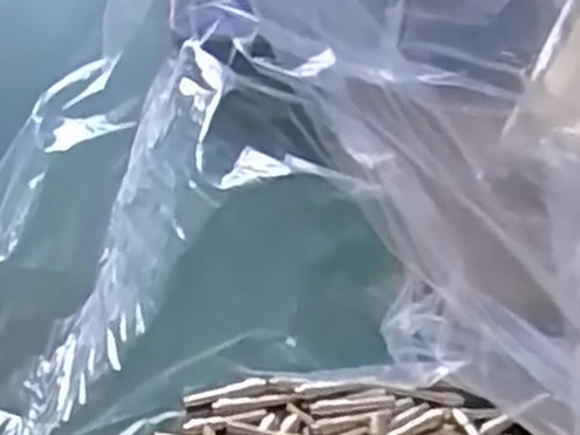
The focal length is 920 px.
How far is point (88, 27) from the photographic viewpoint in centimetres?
43.3

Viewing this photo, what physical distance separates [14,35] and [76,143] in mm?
116

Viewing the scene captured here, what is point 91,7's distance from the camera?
441mm

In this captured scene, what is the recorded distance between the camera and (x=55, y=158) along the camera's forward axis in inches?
13.24

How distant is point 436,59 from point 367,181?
0.06 m

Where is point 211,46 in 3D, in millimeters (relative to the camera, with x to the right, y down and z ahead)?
(-28, -61, 325)

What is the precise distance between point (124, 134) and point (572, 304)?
0.17 m

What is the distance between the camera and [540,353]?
330 millimetres

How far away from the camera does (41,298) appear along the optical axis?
319 millimetres

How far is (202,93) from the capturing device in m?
0.31

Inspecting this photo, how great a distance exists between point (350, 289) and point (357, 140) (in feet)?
0.16

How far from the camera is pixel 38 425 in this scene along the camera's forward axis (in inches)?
11.68

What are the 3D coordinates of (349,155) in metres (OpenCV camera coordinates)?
(0.018, -0.020, 0.304)

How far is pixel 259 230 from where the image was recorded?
29.6cm

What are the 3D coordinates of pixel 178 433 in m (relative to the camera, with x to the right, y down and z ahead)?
(-0.038, 0.073, 0.313)

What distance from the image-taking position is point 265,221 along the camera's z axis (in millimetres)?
295

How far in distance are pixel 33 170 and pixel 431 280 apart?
5.77 inches
